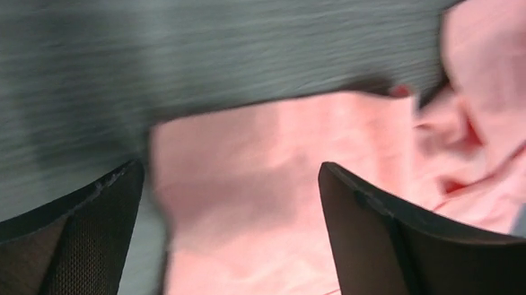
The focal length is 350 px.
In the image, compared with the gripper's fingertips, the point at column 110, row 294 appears lower.
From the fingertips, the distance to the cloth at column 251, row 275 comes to 82 millimetres.
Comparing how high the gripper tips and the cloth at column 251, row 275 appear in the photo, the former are higher.
